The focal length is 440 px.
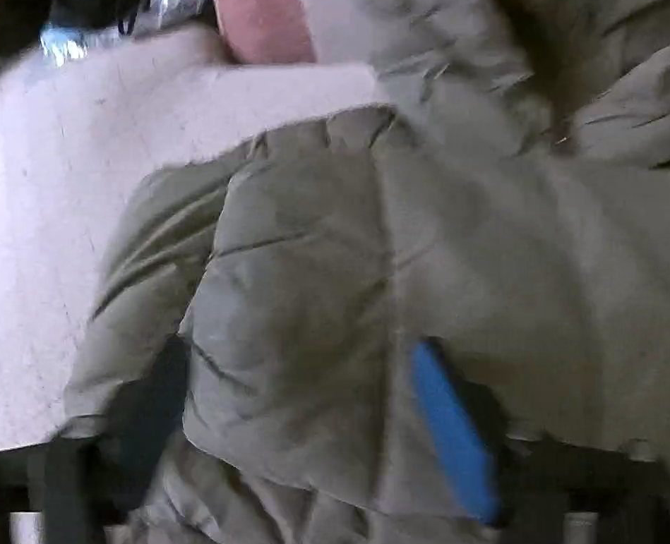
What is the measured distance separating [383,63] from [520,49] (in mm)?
87

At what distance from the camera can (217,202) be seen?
200 mm

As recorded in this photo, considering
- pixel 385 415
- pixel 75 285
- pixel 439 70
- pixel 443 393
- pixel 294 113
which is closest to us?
pixel 443 393

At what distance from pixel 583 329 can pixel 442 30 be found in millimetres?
179

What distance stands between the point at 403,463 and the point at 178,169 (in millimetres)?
179

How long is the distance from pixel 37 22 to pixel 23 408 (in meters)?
0.497

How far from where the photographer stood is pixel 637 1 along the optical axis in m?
0.205

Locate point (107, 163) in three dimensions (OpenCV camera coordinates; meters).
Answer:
(-0.187, -0.087, 0.314)

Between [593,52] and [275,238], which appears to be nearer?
[275,238]

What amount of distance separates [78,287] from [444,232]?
0.239 metres

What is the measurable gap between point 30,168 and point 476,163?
14.67 inches

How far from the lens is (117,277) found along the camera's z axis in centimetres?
18.9

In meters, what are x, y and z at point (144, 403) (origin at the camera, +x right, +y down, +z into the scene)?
(-0.040, 0.029, 0.083)

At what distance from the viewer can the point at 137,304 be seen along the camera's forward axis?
17.8cm

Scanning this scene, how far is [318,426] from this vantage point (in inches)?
5.20

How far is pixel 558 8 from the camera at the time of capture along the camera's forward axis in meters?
0.233

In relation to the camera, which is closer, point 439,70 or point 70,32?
point 439,70

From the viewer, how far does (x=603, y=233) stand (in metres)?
0.149

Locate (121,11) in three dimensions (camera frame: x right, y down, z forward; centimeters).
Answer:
(-23.5, -28.5, 37.5)

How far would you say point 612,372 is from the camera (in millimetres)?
124

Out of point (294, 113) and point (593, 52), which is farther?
point (294, 113)

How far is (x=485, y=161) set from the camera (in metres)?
0.179

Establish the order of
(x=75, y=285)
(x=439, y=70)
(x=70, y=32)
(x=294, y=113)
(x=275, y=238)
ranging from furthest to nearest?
1. (x=70, y=32)
2. (x=294, y=113)
3. (x=75, y=285)
4. (x=439, y=70)
5. (x=275, y=238)
